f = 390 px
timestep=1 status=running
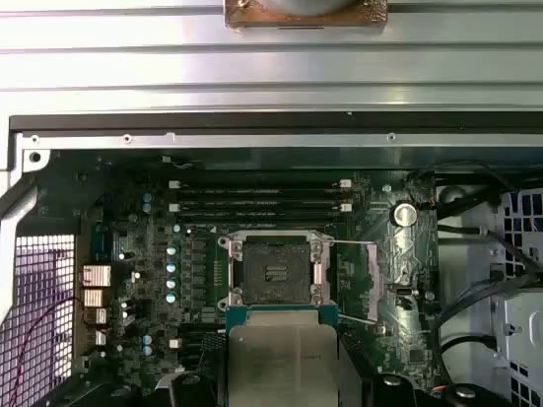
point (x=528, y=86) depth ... 37.7 cm.
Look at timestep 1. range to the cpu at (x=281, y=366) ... 15.1 cm.
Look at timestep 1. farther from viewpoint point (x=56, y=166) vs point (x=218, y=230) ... Point (x=218, y=230).
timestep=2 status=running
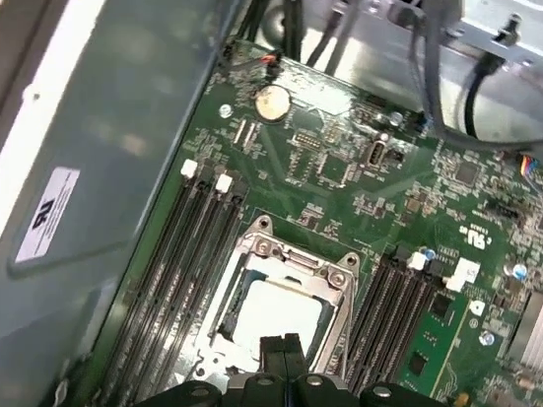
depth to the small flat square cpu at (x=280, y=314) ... 22.0 cm.
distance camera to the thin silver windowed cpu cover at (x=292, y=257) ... 22.4 cm.
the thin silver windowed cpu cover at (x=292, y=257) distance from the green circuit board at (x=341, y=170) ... 5.9 cm.
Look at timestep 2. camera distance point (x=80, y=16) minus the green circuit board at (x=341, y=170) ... -15.4 cm.
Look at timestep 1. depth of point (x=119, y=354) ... 34.0 cm.
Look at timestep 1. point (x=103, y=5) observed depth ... 38.0 cm.
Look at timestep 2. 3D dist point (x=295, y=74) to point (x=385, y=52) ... 6.3 cm.
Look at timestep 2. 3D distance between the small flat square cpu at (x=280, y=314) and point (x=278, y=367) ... 9.4 cm.
